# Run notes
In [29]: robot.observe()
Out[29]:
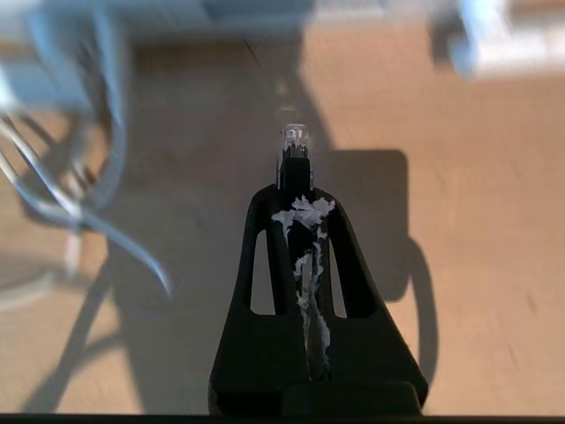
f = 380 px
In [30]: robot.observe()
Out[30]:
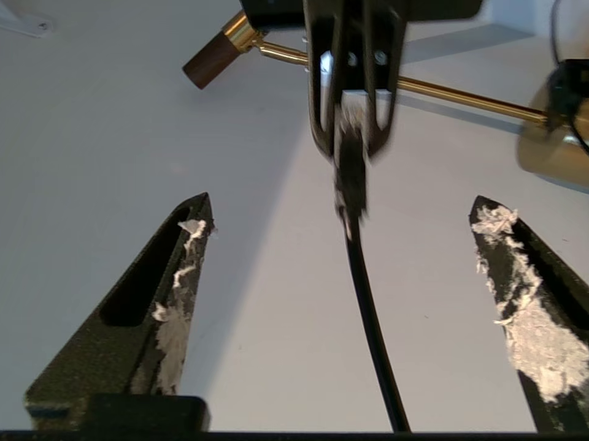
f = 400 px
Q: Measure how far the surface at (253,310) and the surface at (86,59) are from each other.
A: Roughly 36.8 cm in a straight line.
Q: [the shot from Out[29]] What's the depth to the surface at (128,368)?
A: The camera is 15.0 cm from the surface at (128,368).
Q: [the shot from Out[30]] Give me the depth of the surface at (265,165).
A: It's 42.9 cm away.
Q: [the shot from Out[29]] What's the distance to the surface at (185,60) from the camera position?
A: Maybe 14.3 cm.
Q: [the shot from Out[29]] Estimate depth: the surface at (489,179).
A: Close to 16.1 cm.
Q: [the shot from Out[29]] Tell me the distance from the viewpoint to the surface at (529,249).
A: About 16.6 cm.
